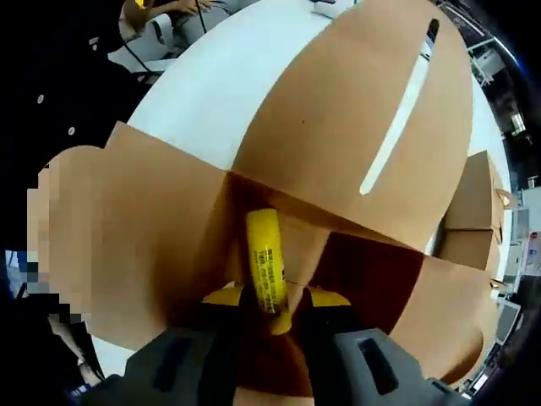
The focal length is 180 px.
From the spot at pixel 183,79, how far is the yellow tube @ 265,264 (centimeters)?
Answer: Around 21.7 centimeters.
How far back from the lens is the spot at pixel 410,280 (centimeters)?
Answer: Roughly 6.7 centimeters from the viewpoint.
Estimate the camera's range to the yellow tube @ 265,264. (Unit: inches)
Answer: It's roughly 4.2 inches from the lens.
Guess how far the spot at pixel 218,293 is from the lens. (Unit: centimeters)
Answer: 9.2 centimeters.
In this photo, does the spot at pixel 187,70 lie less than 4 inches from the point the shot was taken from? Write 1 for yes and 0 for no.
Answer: 0
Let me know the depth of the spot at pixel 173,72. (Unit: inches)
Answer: About 6.0 inches.
